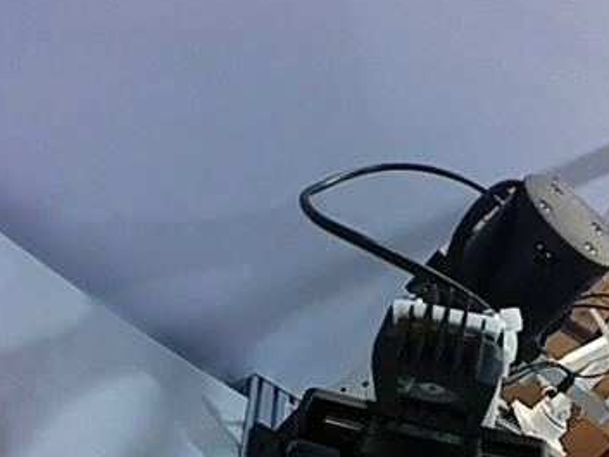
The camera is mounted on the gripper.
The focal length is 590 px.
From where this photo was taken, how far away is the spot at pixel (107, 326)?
75.9 centimetres
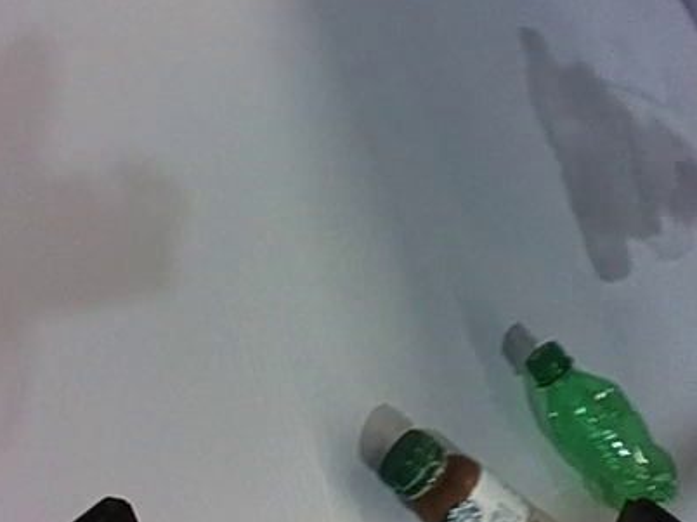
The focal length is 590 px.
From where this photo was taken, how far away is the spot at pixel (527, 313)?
45.1 centimetres
